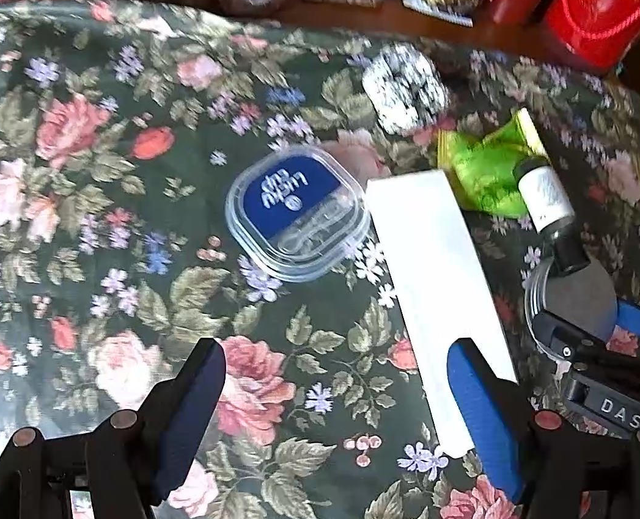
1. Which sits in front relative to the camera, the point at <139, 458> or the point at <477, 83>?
The point at <139, 458>.
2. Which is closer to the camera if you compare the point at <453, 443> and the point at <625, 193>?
The point at <453, 443>.
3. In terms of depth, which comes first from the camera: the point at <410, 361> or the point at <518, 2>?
The point at <410, 361>.
